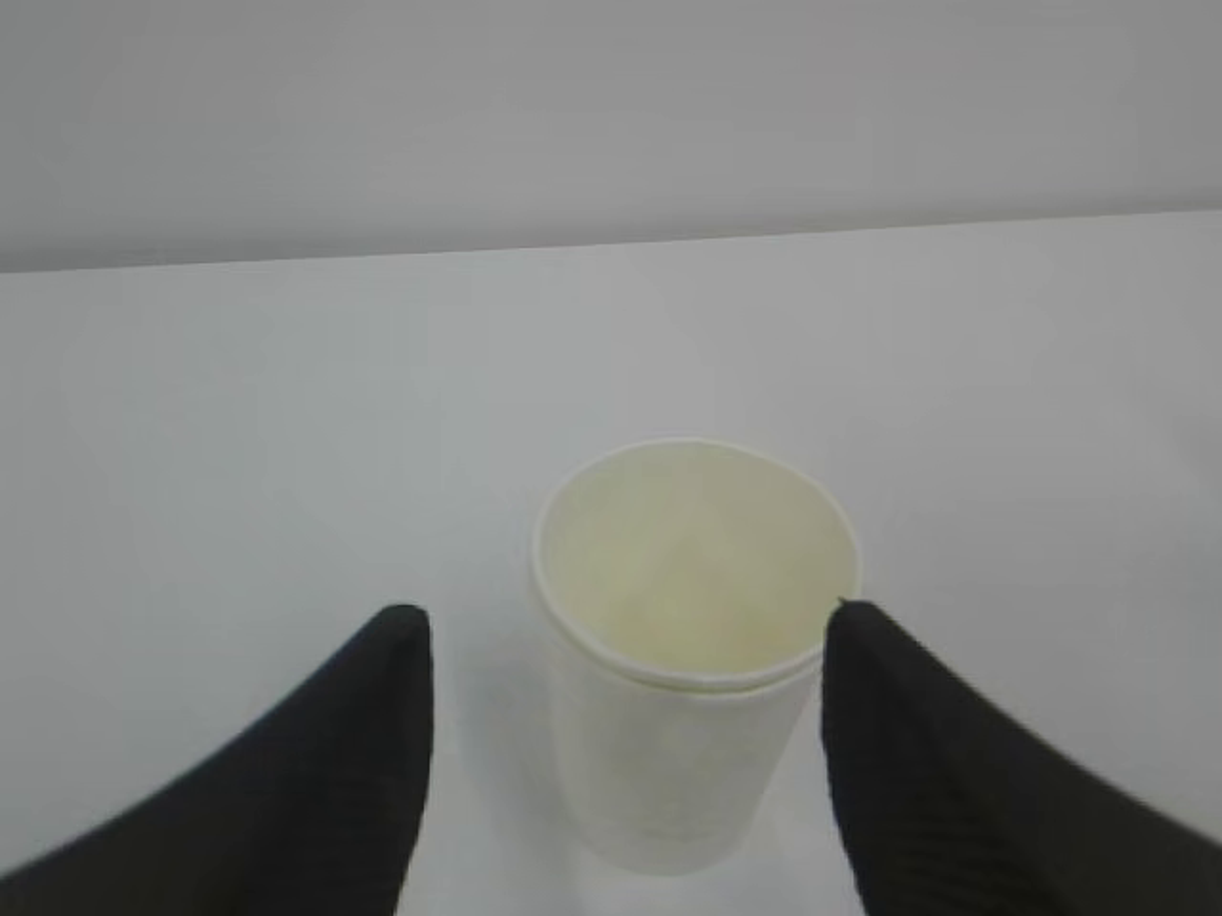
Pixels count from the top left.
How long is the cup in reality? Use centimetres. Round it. Tip to tip, the cup measures about 10 centimetres.
